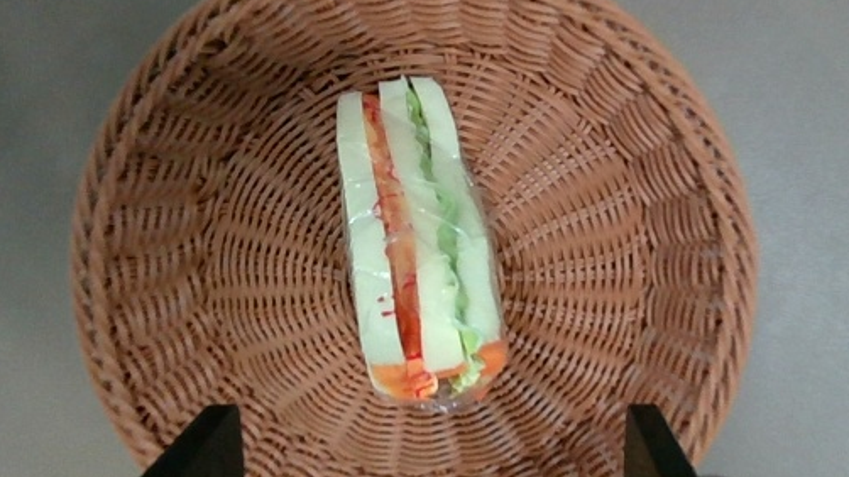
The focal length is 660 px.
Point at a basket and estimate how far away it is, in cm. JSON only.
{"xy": [190, 242], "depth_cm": 31.7}
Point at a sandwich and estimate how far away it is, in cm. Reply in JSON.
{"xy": [420, 246], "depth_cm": 23.1}
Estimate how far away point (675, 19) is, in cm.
30.9
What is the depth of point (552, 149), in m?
0.306
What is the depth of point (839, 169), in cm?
31.6
